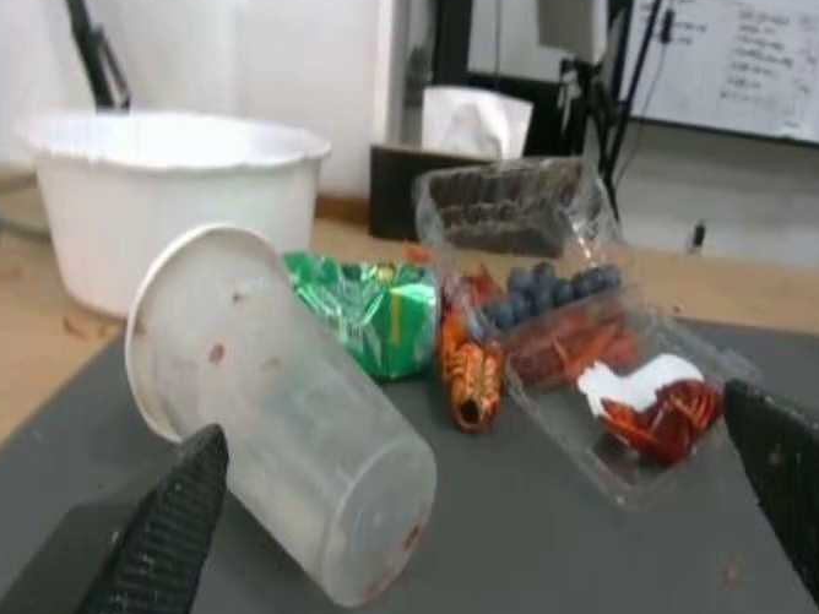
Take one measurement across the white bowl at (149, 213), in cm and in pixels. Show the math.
Real size ~ 18.5 cm
Opposite edges: (45, 213), (313, 213)
Size in pixels = 313 - 45 = 268 px
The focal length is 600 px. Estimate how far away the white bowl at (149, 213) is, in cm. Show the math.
Distance from the camera = focal length * real size / size in pixels = 600 * 18.5 / 268 = 41.4 cm
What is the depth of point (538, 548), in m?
0.28
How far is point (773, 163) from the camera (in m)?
2.64
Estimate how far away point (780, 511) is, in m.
0.10
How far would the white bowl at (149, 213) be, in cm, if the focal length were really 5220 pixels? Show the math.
Distance from the camera = focal length * real size / size in pixels = 5220 * 18.5 / 268 = 360.3 cm
